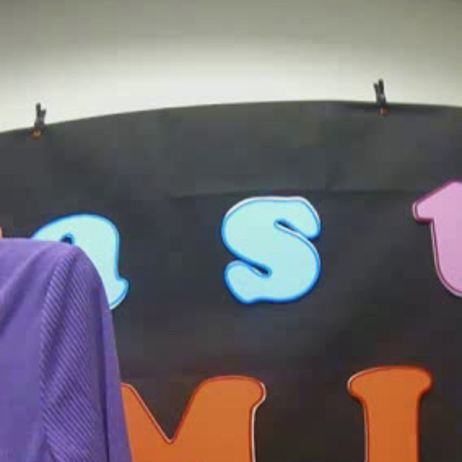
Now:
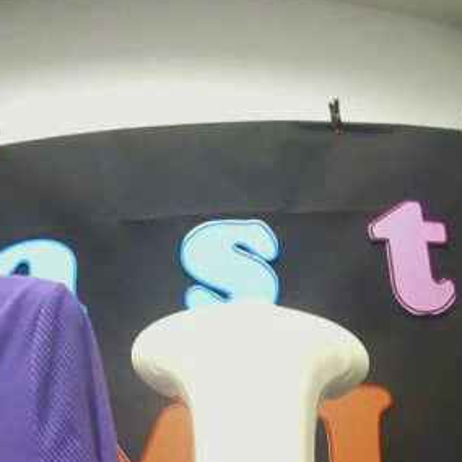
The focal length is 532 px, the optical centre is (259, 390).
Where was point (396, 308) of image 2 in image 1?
[439, 289]
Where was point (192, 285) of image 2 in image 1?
[233, 261]
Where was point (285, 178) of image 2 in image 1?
[329, 156]
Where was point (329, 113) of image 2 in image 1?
[374, 93]
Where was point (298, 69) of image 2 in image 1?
[344, 51]
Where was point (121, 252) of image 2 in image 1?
[163, 228]
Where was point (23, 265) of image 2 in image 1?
[66, 239]
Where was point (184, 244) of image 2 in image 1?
[226, 221]
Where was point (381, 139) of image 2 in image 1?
[427, 120]
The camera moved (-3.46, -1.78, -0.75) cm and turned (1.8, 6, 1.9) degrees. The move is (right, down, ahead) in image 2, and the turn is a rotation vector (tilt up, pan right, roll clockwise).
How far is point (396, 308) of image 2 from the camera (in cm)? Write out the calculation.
Same point in image 1: (439, 289)
Lens distortion: too large to triangulate
Depth by eye ≈ 110.3 cm
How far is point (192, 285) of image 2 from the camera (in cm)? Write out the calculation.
Same point in image 1: (233, 261)
Lens distortion: too large to triangulate
Depth by eye ≈ 104.1 cm
